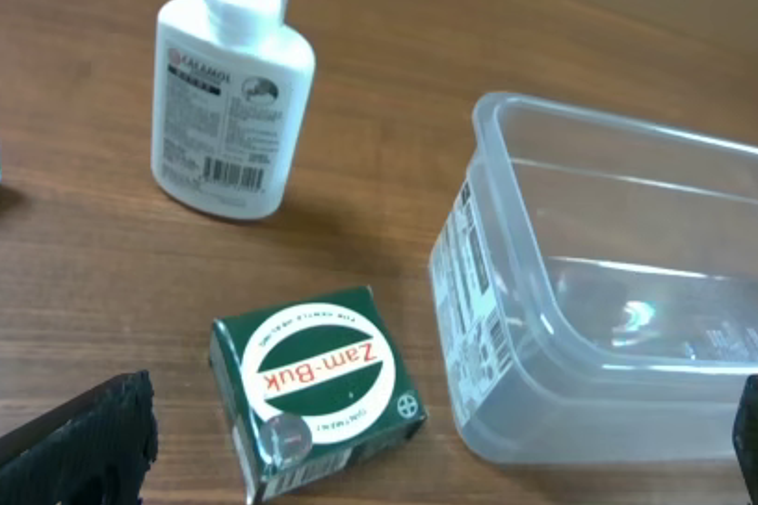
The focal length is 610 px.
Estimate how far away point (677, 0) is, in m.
0.649
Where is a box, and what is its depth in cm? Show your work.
Position in the image: (322, 401)
Opposite edges: (228, 414), (404, 368)
Size in the image = √((404 − 228)² + (414 − 368)²) = 182 px
Physical size ≈ 6.4 cm
Depth = focal length × physical size / size in the image = 610 × 6.4 / 182 = 21.5 cm
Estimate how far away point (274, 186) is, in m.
0.277
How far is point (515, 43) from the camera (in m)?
0.520
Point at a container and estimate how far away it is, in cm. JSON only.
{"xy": [667, 260], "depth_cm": 36.2}
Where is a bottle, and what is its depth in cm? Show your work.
Position in the image: (235, 60)
Opposite edges: (157, 52), (315, 62)
Size in the image = √((315 − 157)² + (62 − 52)²) = 158 px
Physical size ≈ 6.0 cm
Depth = focal length × physical size / size in the image = 610 × 6.0 / 158 = 23.2 cm
